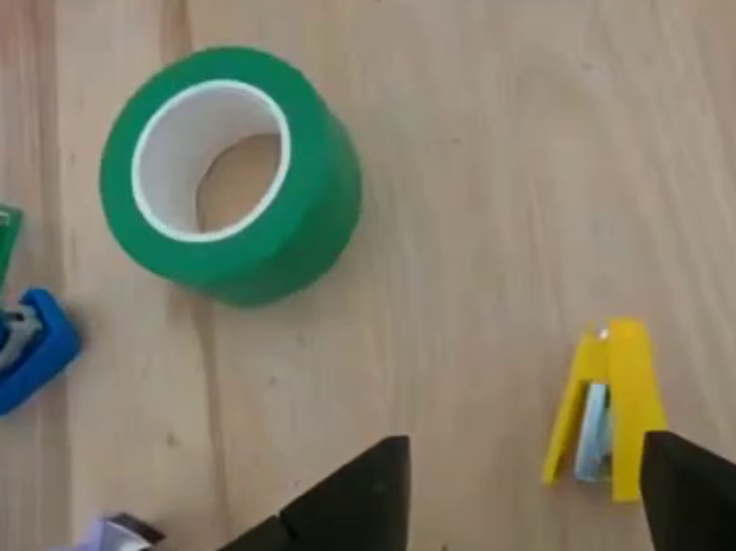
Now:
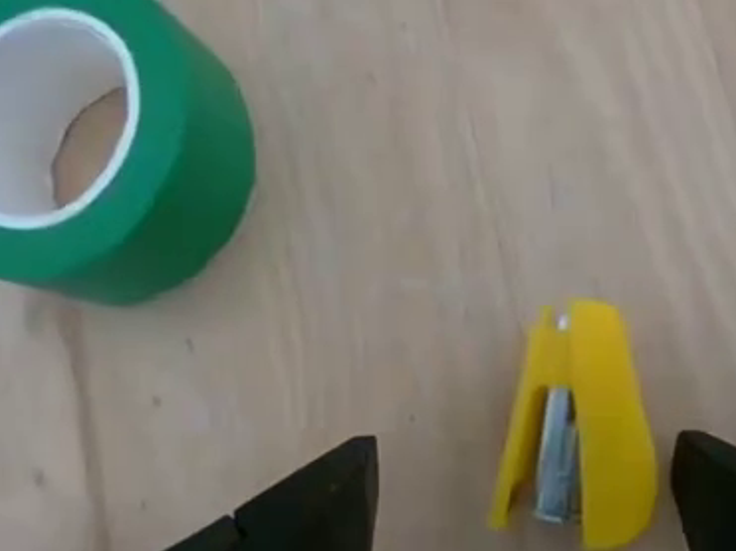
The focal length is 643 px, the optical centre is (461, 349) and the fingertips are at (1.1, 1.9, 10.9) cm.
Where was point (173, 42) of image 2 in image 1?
[317, 112]
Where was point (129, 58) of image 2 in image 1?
[284, 122]
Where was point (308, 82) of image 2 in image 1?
[405, 140]
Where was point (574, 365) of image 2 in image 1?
[610, 366]
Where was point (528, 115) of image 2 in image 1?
[578, 178]
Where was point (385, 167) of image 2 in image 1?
[464, 209]
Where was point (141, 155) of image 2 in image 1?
[288, 194]
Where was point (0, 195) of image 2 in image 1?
[169, 214]
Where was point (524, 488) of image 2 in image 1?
[568, 456]
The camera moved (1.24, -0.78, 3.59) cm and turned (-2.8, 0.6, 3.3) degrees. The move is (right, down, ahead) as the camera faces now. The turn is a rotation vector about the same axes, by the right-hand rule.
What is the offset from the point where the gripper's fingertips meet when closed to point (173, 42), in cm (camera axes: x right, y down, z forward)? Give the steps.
Match in image 1: (317, 112)
Lens distortion: small
Without the rotation = (317, 112) rotated by (2.8, -0.6, -3.3) degrees = (292, 84)
Parallax in x = 292 - 173 = 119 px
Pixels from centre = 292 - 461 = -169 px
Depth = (focal length * move right - pixels from centre * move ahead) / parallax = (643 * 1.24 - (-169) * 3.59) / 119 = (797.32 - (-606.71)) / 119 = 1404.03 / 119 = 11.8 cm
Right of the camera = (x - centre x) * depth / focal length = (173 - 461) * 11.8 / 643 = -5.3 cm
Down from the camera = (y - centre y) * depth / focal length = (42 - 349) * 11.8 / 643 = -5.6 cm
From the fingertips = (right, down, depth) - fingertips = (-5.3, -5.6, 11.8) - (1.1, 1.9, 10.9) = (-6.4, -7.5, 0.9) cm
Would closing now pinch that exact spot? no
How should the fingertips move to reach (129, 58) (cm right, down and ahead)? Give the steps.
Match in image 1: (284, 122)
Lens distortion: small
Without the rotation = (284, 122) rotated by (2.8, -0.6, -3.3) degrees = (259, 96)
Parallax in x = 259 - 129 = 130 px
Pixels from centre = 259 - 461 = -202 px
Depth = (focal length * move right - pixels from centre * move ahead) / parallax = (643 * 1.24 - (-202) * 3.59) / 130 = (797.32 - (-725.18)) / 130 = 1522.5 / 130 = 11.7 cm
Right of the camera = (x - centre x) * depth / focal length = (129 - 461) * 11.7 / 643 = -6.0 cm
Down from the camera = (y - centre y) * depth / focal length = (58 - 349) * 11.7 / 643 = -5.3 cm
From the fingertips = (right, down, depth) - fingertips = (-6.0, -5.3, 11.7) - (1.1, 1.9, 10.9) = (-7.1, -7.2, 0.8) cm
Would closing now pinch that exact spot? no
